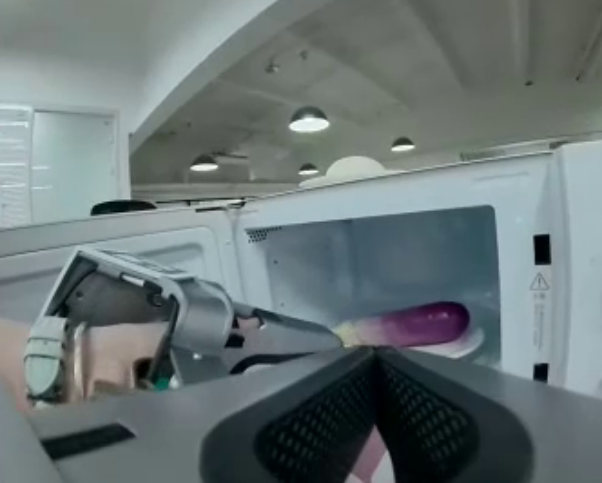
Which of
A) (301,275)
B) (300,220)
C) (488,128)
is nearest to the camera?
(300,220)

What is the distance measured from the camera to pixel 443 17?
7.499 feet

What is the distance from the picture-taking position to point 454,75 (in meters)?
3.428

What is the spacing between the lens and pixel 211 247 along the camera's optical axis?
0.324 m

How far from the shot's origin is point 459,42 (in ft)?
8.729

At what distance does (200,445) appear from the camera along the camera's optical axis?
57 millimetres

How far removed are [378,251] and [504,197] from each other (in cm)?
36.6

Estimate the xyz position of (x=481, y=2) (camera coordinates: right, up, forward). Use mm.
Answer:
(1781, 2640, 1899)

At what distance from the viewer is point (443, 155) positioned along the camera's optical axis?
4.724 m

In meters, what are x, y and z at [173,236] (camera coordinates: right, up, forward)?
(-0.136, 0.003, 0.297)

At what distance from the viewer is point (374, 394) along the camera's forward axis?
100 millimetres

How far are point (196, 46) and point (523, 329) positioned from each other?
2516 millimetres

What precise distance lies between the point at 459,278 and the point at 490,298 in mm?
64

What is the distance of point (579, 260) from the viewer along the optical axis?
0.106 metres

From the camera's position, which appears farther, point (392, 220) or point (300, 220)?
point (392, 220)

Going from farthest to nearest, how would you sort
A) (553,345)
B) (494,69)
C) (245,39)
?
(494,69) > (245,39) > (553,345)

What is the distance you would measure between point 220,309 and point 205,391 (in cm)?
7.4

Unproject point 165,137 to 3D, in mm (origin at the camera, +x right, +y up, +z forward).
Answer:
(-2499, 1792, 4776)

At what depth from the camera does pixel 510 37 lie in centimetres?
227.1

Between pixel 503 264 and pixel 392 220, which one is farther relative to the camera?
pixel 392 220

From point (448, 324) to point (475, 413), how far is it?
0.819 feet

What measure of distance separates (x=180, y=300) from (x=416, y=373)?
0.120m

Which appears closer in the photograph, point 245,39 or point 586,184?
point 586,184
